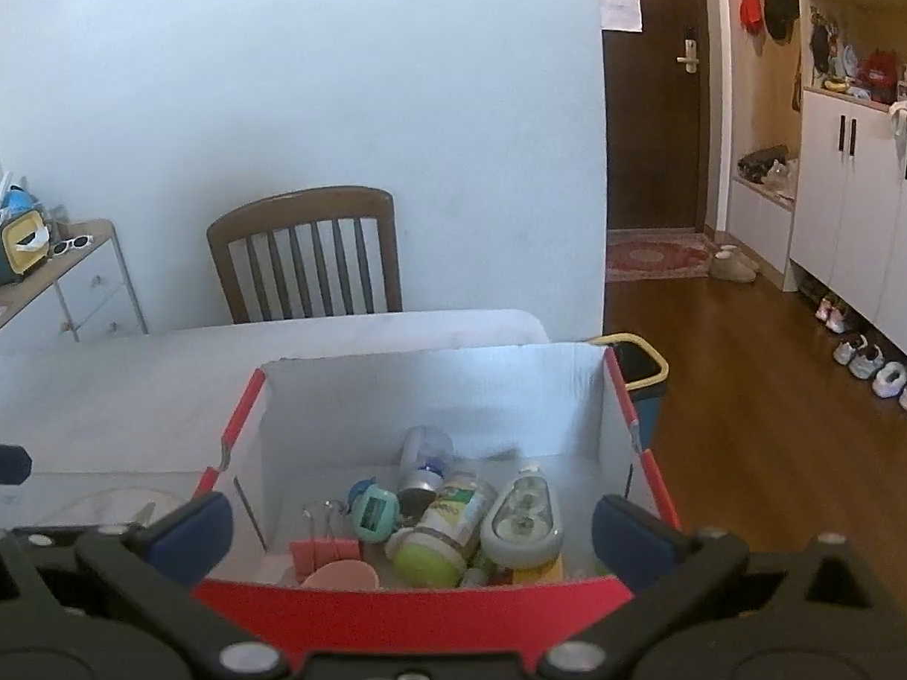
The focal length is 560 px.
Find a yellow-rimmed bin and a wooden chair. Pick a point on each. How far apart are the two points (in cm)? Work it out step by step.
Yellow-rimmed bin: at (643, 373), depth ≈ 138.5 cm
Wooden chair: at (304, 255), depth ≈ 132.4 cm
Gap in the image plane ≈ 92.1 cm
Depth gap = 138.5 - 132.4 = 6.1 cm
Distance = √(gap in the image plane² + depth gap²) = √(92.1² + 6.1²) = 92.3 cm
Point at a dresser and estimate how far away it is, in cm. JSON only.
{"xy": [54, 300], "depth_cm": 103.0}
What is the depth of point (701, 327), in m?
1.985
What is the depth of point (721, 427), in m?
1.502
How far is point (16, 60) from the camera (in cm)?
100.6
